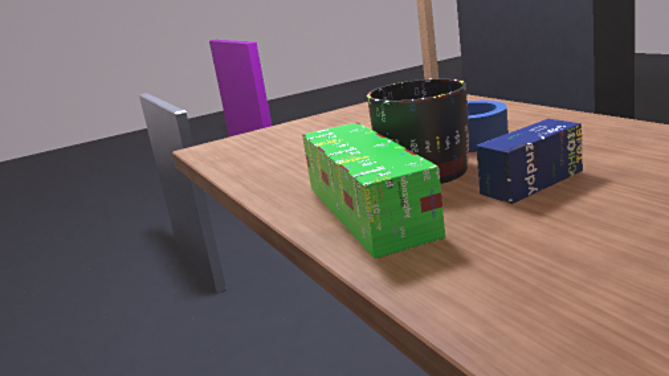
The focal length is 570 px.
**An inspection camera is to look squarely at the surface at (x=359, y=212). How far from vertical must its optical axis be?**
90°.

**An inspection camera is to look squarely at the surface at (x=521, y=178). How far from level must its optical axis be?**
0°.

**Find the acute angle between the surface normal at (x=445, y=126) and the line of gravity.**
88°.

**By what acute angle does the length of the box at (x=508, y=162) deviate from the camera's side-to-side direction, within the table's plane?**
32°.

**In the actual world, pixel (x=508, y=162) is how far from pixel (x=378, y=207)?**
157 millimetres.

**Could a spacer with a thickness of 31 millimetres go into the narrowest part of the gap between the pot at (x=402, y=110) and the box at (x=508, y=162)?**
Yep.

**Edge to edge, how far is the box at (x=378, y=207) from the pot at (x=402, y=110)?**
7 millimetres.

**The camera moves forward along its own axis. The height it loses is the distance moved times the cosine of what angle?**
70°.

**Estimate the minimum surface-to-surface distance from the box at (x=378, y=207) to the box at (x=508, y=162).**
81 millimetres.

